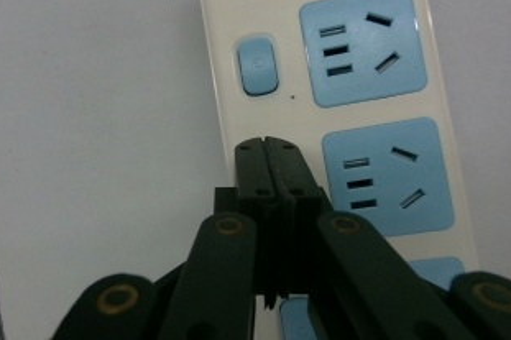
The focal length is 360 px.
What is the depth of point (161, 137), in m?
0.15
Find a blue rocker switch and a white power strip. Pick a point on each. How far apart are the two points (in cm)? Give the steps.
Blue rocker switch: at (257, 66), depth ≈ 11.5 cm
White power strip: at (345, 110), depth ≈ 11.1 cm
Gap in the image plane ≈ 3.1 cm
Depth gap = 11.5 - 11.1 = 0.4 cm
Distance = √(gap in the image plane² + depth gap²) = √(3.1² + 0.4²) = 3.1 cm
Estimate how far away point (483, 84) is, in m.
0.13
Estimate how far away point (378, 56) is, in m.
0.11
